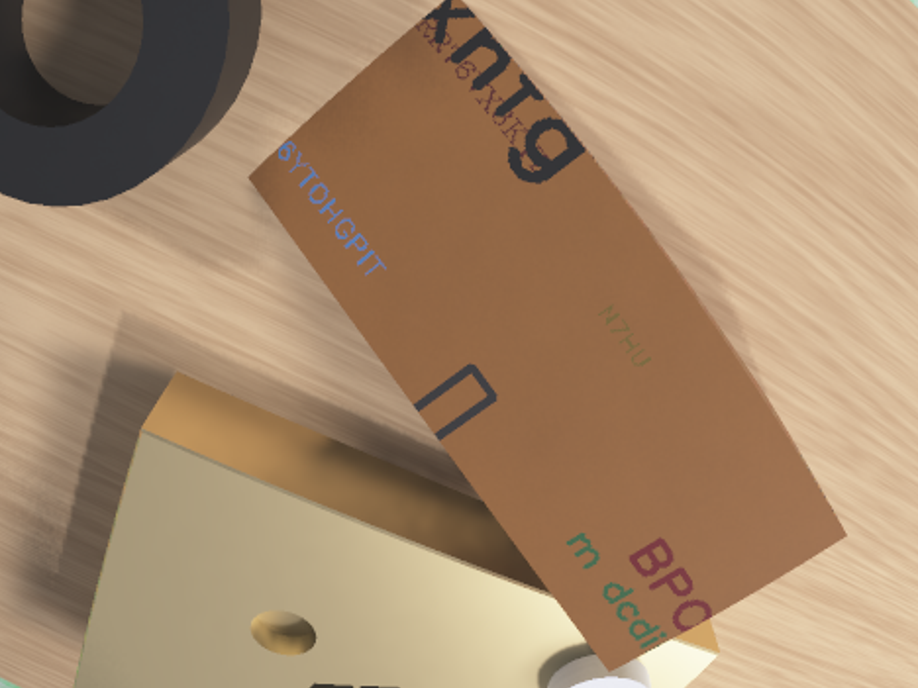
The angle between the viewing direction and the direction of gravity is 27 degrees.
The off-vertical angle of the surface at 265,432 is 0 degrees.
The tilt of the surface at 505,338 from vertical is 67 degrees.
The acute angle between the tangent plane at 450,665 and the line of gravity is 90 degrees.
